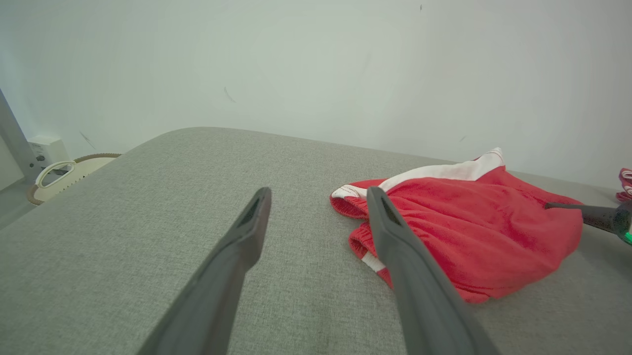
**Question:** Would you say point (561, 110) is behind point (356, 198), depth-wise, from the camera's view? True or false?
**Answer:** True

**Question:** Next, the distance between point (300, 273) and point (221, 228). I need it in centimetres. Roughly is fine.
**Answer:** 8 cm

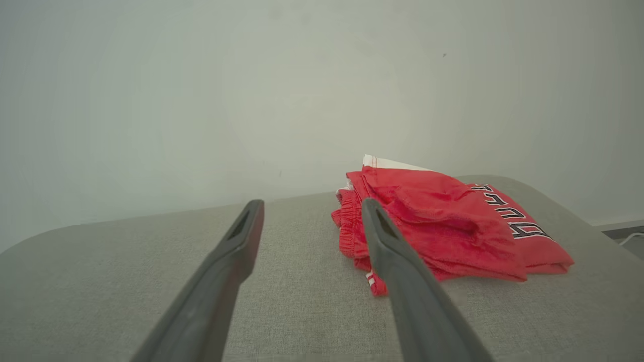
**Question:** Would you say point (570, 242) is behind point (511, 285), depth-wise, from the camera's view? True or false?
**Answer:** True

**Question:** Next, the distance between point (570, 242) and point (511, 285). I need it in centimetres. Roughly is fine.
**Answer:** 11 cm

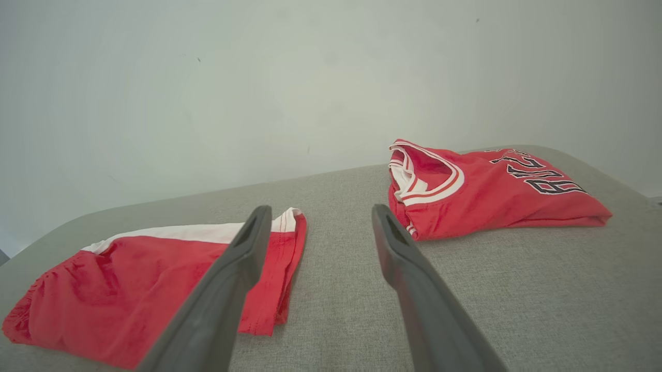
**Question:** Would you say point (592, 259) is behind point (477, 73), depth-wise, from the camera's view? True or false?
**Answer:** False

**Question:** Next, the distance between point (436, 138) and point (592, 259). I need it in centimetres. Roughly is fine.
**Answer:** 38 cm

